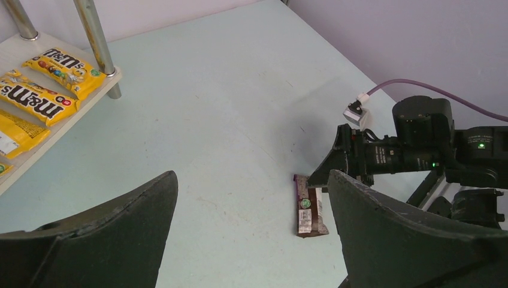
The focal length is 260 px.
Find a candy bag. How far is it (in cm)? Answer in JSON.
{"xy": [59, 65], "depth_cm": 42.6}
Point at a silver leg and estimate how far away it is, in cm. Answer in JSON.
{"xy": [87, 19], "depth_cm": 37.8}
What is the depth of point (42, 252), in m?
0.06
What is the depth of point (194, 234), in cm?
43.2
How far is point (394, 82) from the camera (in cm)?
72.8
